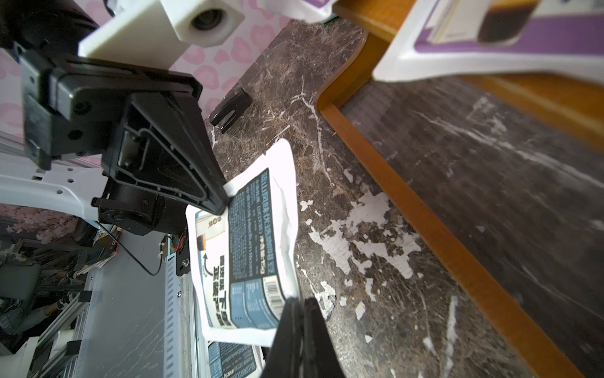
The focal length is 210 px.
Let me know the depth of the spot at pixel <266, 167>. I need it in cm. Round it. 12
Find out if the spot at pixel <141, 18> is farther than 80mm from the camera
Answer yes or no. Yes
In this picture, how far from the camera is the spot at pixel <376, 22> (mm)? 106
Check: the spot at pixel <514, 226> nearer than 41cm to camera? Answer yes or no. Yes
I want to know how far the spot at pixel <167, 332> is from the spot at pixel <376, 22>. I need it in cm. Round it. 48
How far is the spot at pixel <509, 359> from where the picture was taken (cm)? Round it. 15
